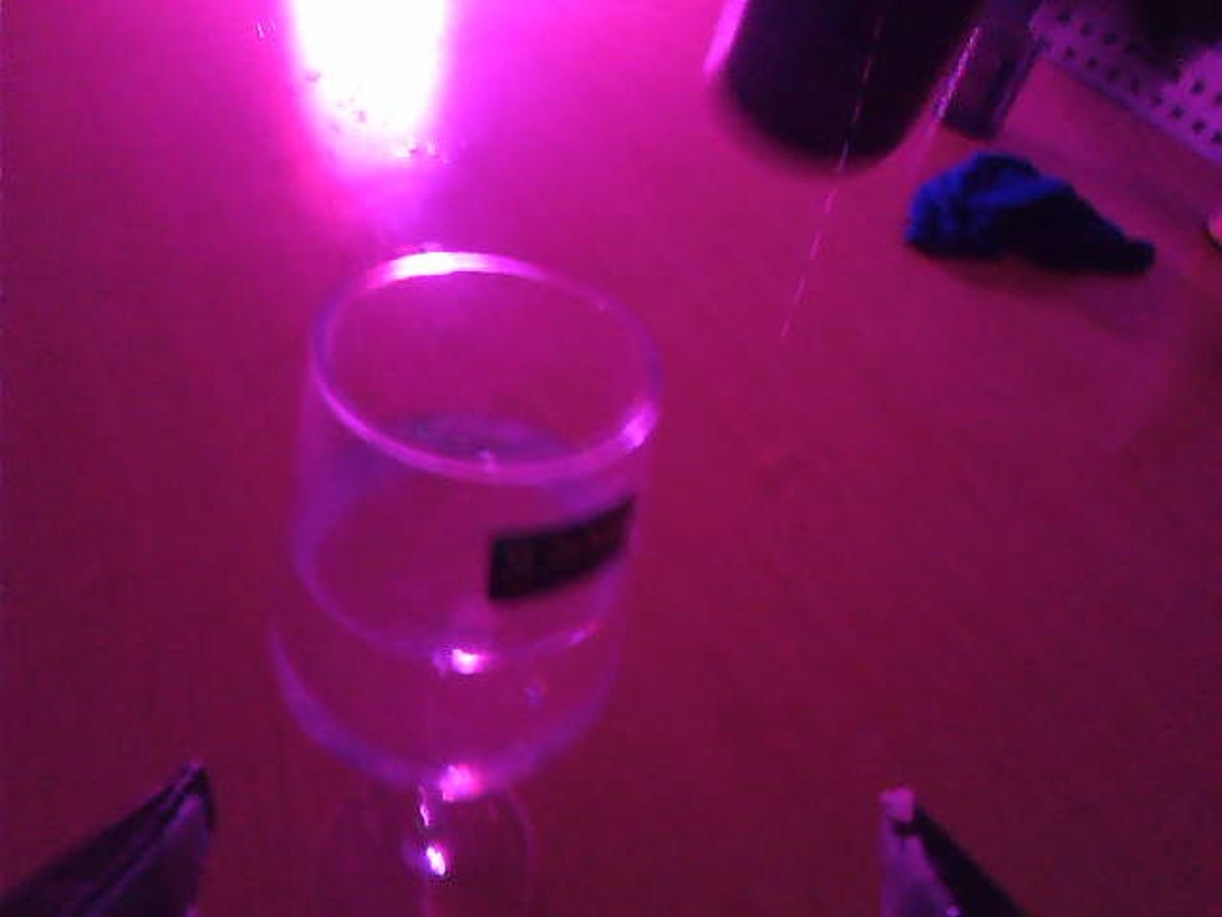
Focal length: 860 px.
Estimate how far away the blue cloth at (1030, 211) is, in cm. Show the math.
True span ≈ 16.2 cm
Edge pixels: (912, 198), (1111, 221)
Apparent span = √((1111 − 912)² + (221 − 198)²) = 200 px
Distance from the camera = focal length × true span / apparent span = 860 × 16.2 / 200 = 69.7 cm
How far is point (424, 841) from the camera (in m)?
0.298
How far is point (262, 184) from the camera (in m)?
0.565
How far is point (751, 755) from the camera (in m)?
0.343
